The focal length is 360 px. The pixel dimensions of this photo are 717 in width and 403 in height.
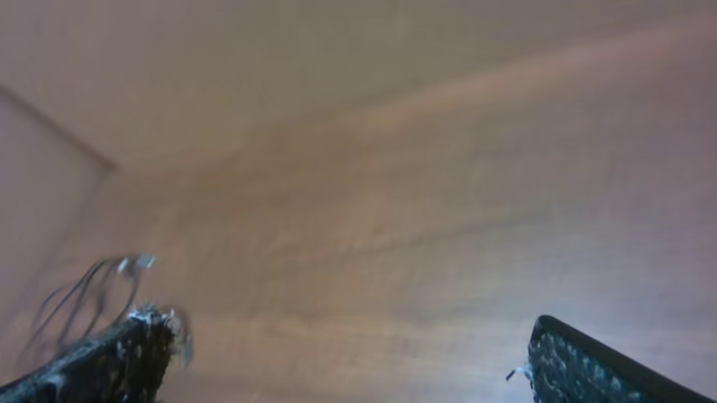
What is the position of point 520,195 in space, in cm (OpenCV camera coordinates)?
(18.2, -0.5, 40.0)

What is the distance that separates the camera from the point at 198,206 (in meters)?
0.685

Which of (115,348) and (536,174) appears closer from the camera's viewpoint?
(115,348)

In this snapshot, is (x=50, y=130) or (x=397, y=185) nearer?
(x=397, y=185)

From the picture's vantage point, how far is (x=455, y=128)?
501mm

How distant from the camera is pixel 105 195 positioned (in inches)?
36.13

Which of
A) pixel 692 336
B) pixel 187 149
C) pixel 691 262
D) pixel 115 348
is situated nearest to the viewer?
pixel 115 348

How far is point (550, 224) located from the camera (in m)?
0.366

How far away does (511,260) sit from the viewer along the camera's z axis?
0.365m

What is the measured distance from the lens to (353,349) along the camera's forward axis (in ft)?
1.272

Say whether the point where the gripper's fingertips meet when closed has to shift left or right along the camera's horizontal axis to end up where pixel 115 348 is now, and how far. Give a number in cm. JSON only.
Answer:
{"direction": "left", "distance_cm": 4.8}

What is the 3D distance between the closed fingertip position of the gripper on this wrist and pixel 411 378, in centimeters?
29.0

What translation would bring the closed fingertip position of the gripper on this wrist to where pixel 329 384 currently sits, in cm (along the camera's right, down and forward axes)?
(-2.6, 15.8, 28.2)

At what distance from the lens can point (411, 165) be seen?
1.635 feet

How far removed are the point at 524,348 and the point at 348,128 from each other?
1.366 ft

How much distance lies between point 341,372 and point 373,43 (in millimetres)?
445

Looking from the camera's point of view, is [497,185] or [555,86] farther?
[555,86]

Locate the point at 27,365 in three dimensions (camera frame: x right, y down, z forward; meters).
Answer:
(-0.588, 0.298, 0.647)

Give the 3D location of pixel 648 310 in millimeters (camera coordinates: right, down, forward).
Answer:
(238, 90, 292)

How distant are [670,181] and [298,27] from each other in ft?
1.607

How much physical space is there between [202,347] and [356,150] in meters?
0.355

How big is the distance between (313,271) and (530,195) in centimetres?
27.5

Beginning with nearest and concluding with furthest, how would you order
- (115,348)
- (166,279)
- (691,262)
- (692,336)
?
1. (115,348)
2. (692,336)
3. (691,262)
4. (166,279)

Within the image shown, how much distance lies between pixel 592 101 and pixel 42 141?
43.89 inches

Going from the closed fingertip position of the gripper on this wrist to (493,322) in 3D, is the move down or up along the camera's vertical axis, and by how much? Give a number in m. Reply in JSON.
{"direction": "down", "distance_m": 0.081}

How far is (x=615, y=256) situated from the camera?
0.324 meters

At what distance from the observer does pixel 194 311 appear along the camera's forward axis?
53.1 centimetres
